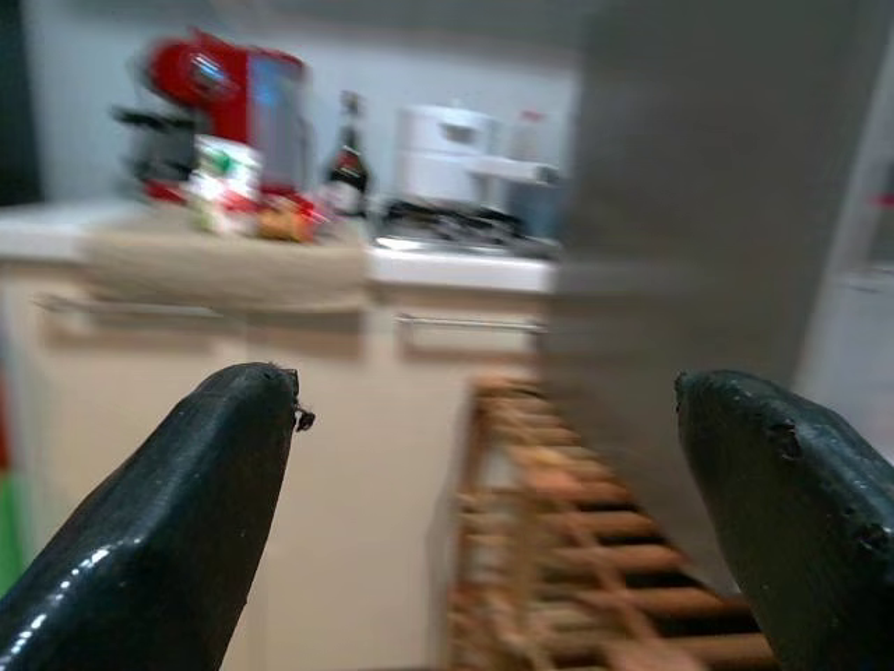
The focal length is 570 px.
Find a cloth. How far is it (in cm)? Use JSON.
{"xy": [266, 280], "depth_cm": 63.0}
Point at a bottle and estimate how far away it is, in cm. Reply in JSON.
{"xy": [345, 178], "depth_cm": 105.0}
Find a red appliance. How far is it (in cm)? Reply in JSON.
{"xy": [243, 90], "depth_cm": 90.2}
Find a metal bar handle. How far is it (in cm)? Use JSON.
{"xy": [408, 320], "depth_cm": 69.7}
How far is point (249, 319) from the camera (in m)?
0.653
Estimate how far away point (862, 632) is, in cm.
6.1
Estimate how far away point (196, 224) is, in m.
0.670
